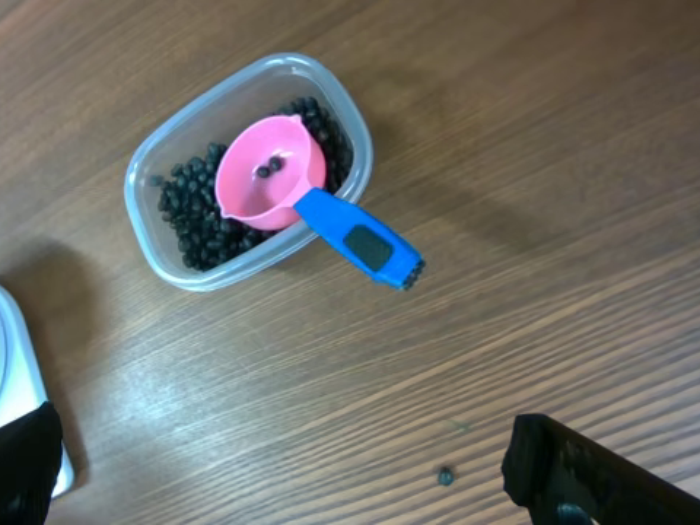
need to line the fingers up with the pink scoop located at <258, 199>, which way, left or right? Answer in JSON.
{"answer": "left"}
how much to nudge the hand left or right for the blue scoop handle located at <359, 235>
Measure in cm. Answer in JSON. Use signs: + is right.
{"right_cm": 3.4}
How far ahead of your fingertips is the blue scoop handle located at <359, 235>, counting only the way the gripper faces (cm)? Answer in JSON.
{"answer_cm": 15.6}
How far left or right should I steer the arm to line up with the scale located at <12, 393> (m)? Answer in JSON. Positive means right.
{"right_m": -0.235}
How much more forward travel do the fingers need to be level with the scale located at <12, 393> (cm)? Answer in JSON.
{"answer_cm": 23.8}
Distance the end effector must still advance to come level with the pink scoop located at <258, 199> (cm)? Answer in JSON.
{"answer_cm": 24.6}
